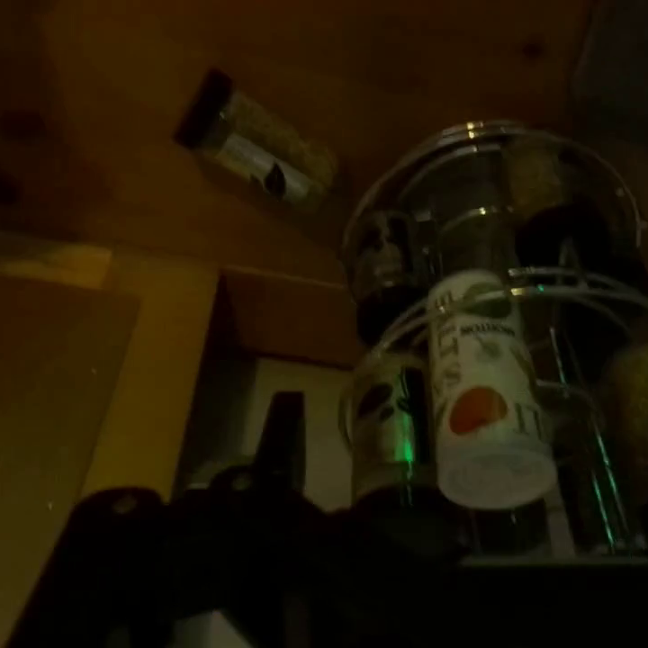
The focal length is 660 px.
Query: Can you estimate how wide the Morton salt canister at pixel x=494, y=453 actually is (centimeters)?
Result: 3.7 cm
